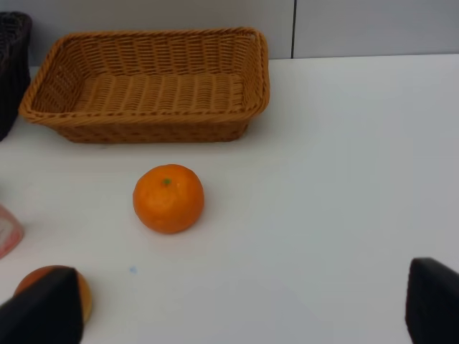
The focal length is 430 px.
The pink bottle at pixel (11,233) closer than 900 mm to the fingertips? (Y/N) Y
